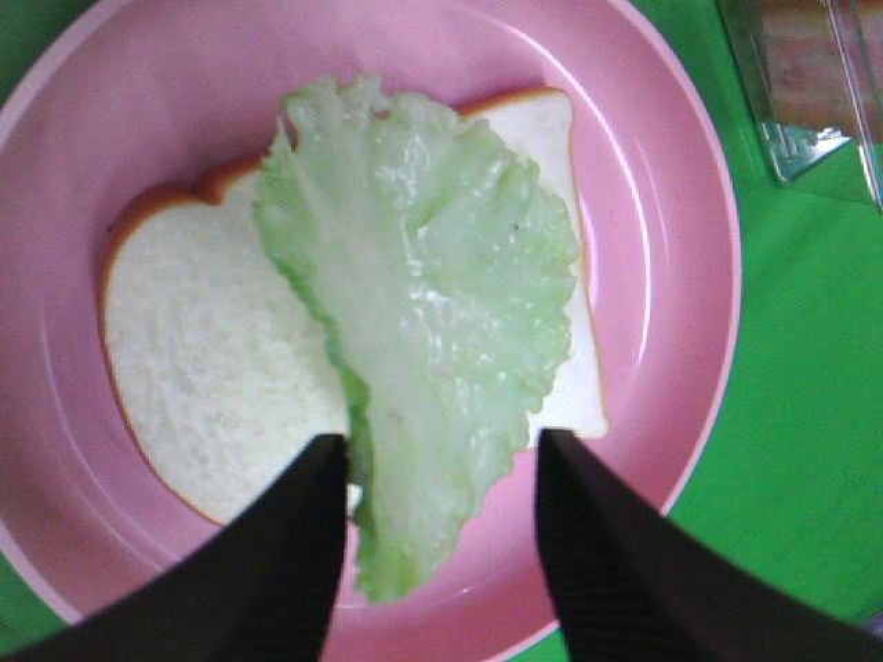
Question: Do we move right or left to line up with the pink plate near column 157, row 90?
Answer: Left, no doubt.

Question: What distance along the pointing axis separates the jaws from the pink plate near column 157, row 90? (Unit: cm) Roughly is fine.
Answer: 6 centimeters more.

